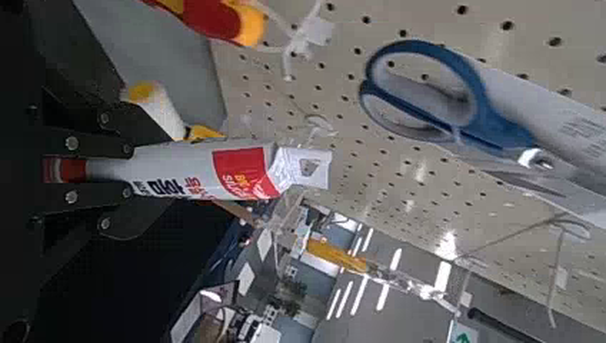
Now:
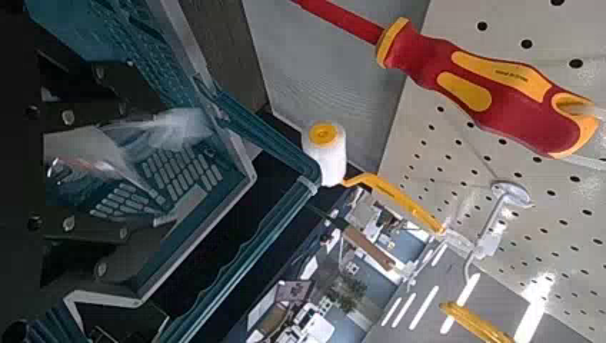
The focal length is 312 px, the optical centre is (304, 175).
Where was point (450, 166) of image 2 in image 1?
[274, 113]
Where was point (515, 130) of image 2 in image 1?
[206, 25]
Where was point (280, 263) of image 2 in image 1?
[198, 272]
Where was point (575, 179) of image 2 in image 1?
[346, 98]
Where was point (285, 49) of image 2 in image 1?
[119, 29]
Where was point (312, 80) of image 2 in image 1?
[154, 59]
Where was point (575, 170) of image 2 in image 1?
[340, 90]
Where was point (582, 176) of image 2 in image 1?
[347, 94]
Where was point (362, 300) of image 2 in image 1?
[305, 300]
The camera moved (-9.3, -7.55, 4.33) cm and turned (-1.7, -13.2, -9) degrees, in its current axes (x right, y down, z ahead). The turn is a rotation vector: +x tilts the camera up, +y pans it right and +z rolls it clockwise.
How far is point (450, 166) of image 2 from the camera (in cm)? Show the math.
Same point in image 1: (274, 113)
Lens distortion: small
Without the rotation = (274, 113) rotated by (1.7, 13.2, 9) degrees = (357, 104)
Disparity in x = 357 − 450 = -93 px
Pixels from centre = 357 − 304 = 53 px
Depth = (focal length × move right − pixels from centre × move ahead) ÷ disparity = (312 × (-9.3) − 53 × 4.33) ÷ (-93) = (-2901.6 − 229.49) ÷ (-93) = -3131.09 ÷ (-93) = 33.7 cm
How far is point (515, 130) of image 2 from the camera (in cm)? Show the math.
Same point in image 1: (206, 25)
Lens distortion: small
Without the rotation = (206, 25) rotated by (1.7, 13.2, 9) degrees = (304, 11)
Disparity in x = 304 − 515 = -211 px
Pixels from centre = 304 − 304 = 0 px
Depth = (focal length × move right − pixels from centre × move ahead) ÷ disparity = (312 × (-9.3) − 0 × 4.33) ÷ (-211) = (-2901.6 − 0) ÷ (-211) = -2901.6 ÷ (-211) = 13.8 cm
